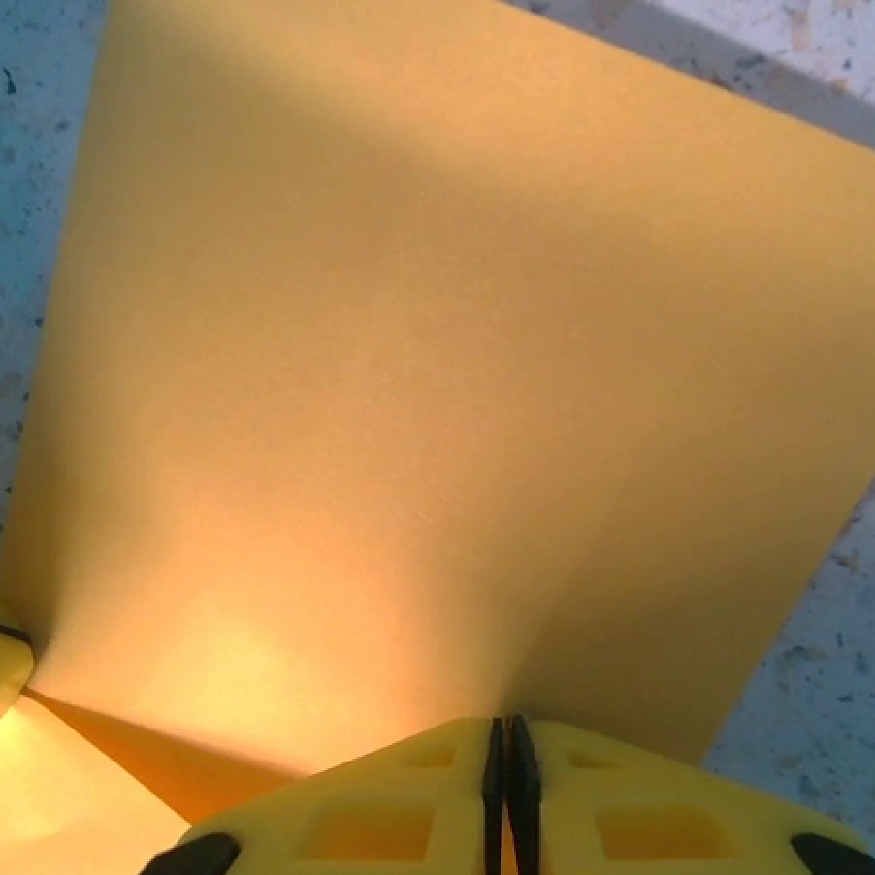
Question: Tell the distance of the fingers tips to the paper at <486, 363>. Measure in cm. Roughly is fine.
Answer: 5

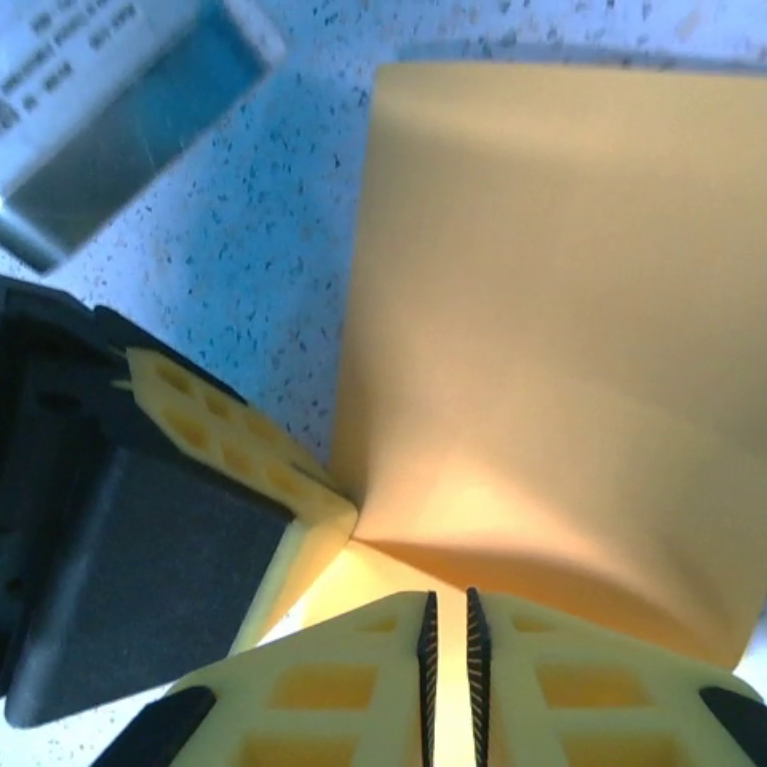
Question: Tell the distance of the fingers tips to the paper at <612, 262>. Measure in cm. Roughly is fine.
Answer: 7

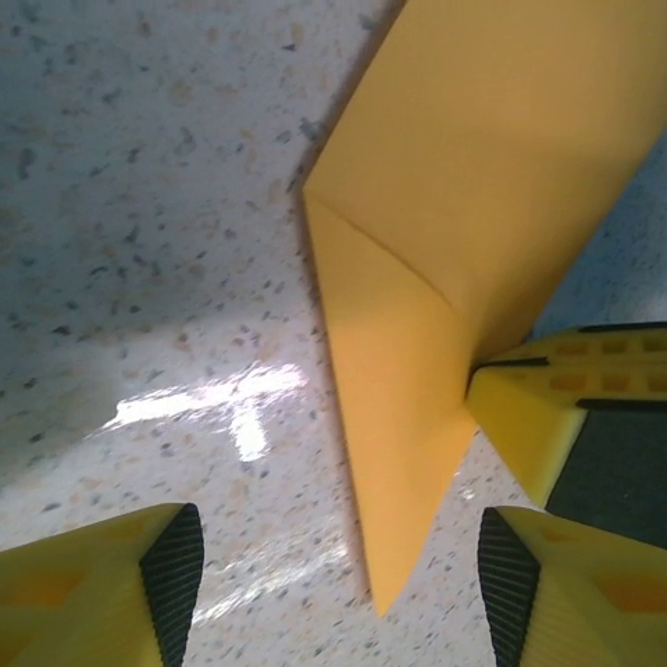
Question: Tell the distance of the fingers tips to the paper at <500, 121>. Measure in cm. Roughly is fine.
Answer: 11

